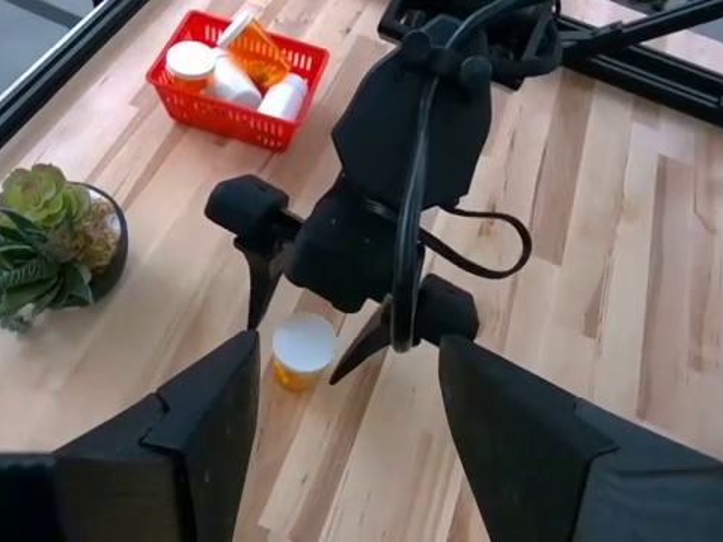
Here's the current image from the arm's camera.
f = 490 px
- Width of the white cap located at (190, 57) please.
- approximately 4.4 centimeters
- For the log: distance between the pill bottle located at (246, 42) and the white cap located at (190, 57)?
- approximately 7.2 centimeters
